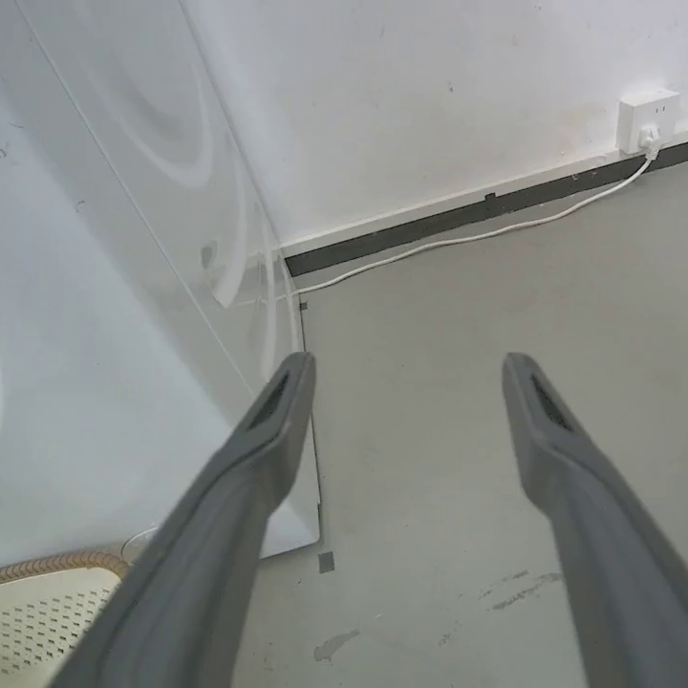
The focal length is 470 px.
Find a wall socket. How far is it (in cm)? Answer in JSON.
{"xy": [648, 108], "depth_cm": 78.3}
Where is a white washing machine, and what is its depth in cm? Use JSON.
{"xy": [44, 333], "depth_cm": 25.4}
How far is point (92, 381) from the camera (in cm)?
28.2
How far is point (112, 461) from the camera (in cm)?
33.1
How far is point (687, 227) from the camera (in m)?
0.76
